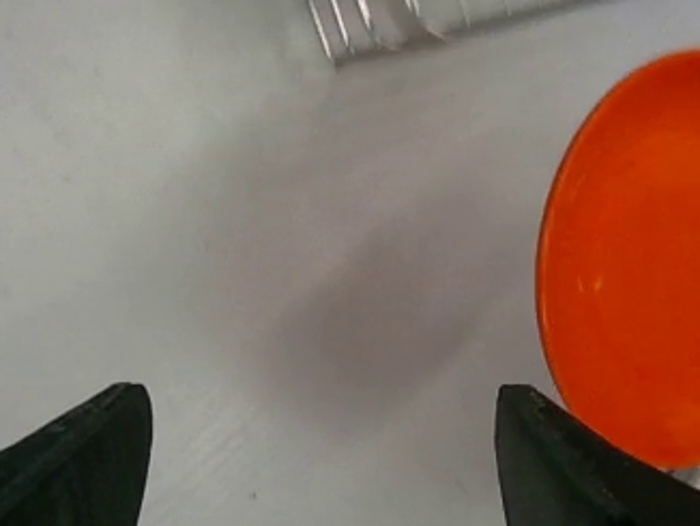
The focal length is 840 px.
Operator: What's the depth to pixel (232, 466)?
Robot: approx. 38.6 centimetres
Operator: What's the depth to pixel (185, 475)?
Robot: approx. 37.5 centimetres
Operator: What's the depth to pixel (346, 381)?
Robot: approx. 41.8 centimetres
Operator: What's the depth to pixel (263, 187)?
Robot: approx. 40.6 centimetres
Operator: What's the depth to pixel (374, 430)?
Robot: approx. 42.3 centimetres
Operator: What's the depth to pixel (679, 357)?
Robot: approx. 32.3 centimetres
